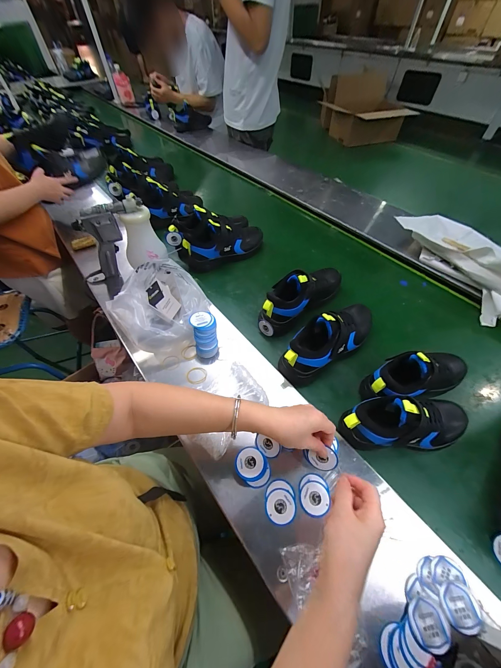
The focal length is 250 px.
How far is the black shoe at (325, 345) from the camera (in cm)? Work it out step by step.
Opposite edges: (280, 372), (369, 308)
Actual size across the line of sight: about 24.8 cm
Size in the image = sqrt((369 - 280)^2 + (372 - 308)^2) = 110 px
Distance from the camera = focal length * actual size / size in the image = 250 * 24.8 / 110 = 56.4 cm
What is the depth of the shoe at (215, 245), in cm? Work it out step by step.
Opposite edges: (178, 256), (260, 229)
Actual size across the line of sight: about 27.8 cm
Size in the image = sqrt((260 - 178)^2 + (256 - 229)^2) = 86 px
Distance from the camera = focal length * actual size / size in the image = 250 * 27.8 / 86 = 80.8 cm
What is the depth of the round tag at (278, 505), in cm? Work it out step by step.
Opposite edges: (280, 488), (280, 526)
Actual size across the line of sight: about 6.0 cm
Size in the image = 526 - 488 = 38 px
Distance from the camera = focal length * actual size / size in the image = 250 * 6.0 / 38 = 39.5 cm
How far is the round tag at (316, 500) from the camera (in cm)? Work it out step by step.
Opposite edges: (314, 480), (314, 518)
Actual size across the line of sight: about 6.2 cm
Size in the image = 518 - 480 = 38 px
Distance from the camera = focal length * actual size / size in the image = 250 * 6.2 / 38 = 40.8 cm
